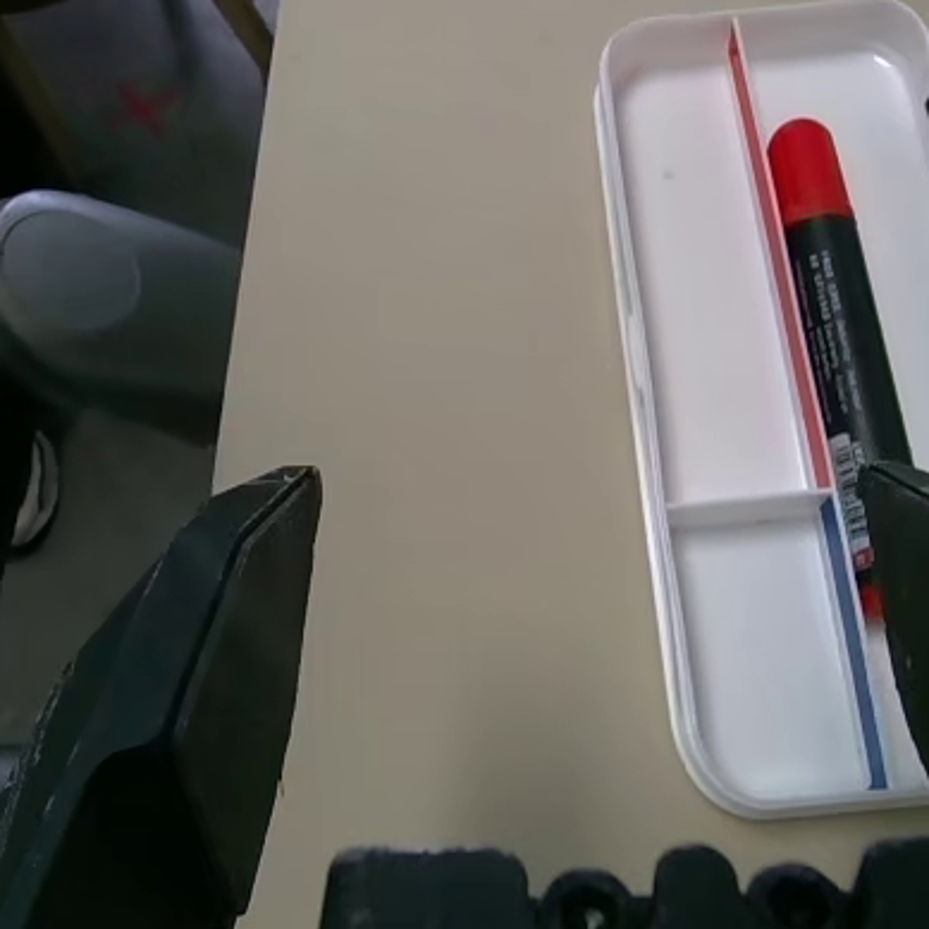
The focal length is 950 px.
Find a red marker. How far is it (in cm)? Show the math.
Pixel: (848, 357)
Edge pixels: (814, 373), (886, 358)
Size in the image = sqrt((886 - 814)**2 + (373 - 358)**2) = 74 px
Actual size ~ 1.6 cm
Depth = focal length * actual size / size in the image = 950 * 1.6 / 74 = 20.5 cm
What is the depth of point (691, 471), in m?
0.212
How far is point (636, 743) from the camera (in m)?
0.195
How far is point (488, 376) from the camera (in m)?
0.230
